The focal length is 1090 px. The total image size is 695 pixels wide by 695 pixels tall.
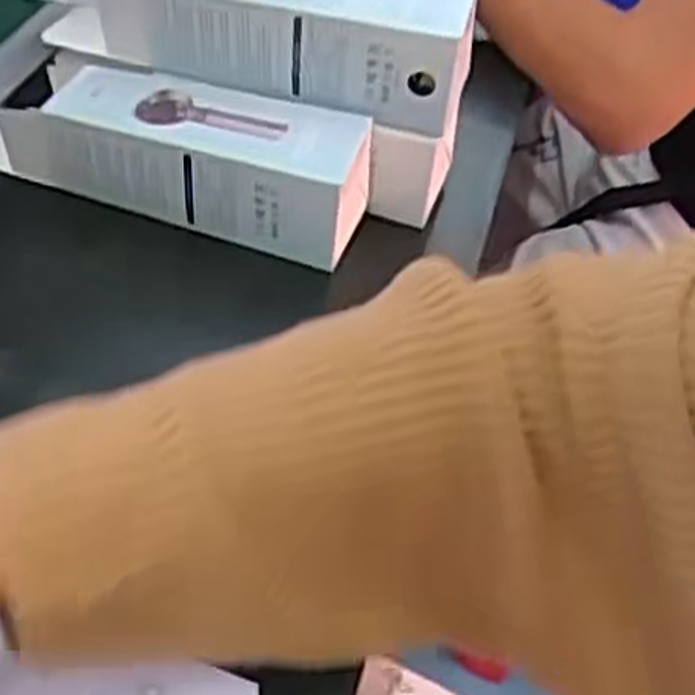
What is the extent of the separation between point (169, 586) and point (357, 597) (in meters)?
0.069

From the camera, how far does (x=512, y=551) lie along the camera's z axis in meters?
0.359

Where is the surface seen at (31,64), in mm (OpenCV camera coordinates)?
(-180, -161, 621)

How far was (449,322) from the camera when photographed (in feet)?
1.164

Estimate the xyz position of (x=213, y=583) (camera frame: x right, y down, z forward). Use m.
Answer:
(-0.041, 0.072, 0.331)

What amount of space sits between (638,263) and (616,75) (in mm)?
440

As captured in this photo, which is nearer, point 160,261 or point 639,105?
point 160,261

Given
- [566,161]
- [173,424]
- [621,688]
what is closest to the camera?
[173,424]

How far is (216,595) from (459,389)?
0.100 meters

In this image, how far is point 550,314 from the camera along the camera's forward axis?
13.98 inches

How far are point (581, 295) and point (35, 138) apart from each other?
1.105 feet

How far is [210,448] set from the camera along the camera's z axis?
12.75 inches

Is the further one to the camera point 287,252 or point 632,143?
point 632,143

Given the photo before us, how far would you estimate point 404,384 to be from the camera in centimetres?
34.5

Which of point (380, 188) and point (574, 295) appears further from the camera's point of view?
point (380, 188)

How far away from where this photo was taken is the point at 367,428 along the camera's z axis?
1.117 ft

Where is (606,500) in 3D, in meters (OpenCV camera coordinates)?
(0.082, 0.049, 0.351)

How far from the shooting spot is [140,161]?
564 mm

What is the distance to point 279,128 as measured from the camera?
1.867ft

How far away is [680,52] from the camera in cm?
77.6

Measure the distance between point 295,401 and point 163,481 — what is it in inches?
1.94

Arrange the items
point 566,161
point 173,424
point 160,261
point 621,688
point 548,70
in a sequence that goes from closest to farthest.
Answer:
1. point 173,424
2. point 621,688
3. point 160,261
4. point 548,70
5. point 566,161

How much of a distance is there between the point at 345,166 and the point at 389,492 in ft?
0.910
